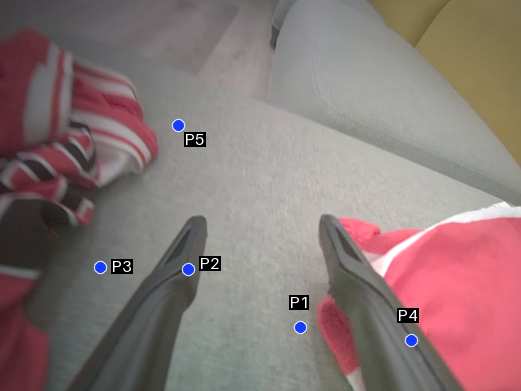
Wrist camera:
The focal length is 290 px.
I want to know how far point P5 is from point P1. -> Around 0.173 metres.
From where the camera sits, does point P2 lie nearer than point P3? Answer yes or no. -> Yes.
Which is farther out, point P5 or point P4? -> Point P5.
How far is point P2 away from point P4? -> Around 0.058 metres.
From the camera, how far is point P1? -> Around 0.145 metres.
